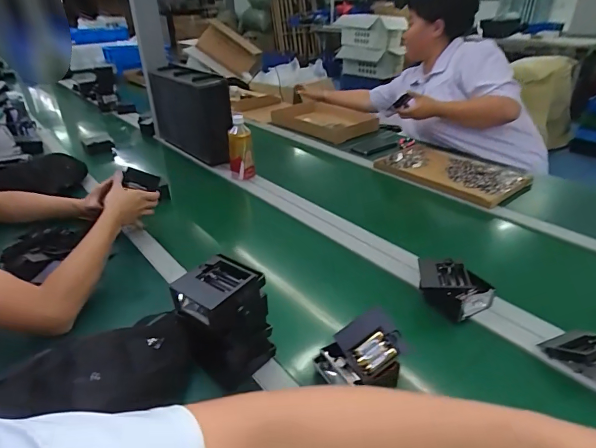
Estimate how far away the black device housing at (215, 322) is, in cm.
55.0
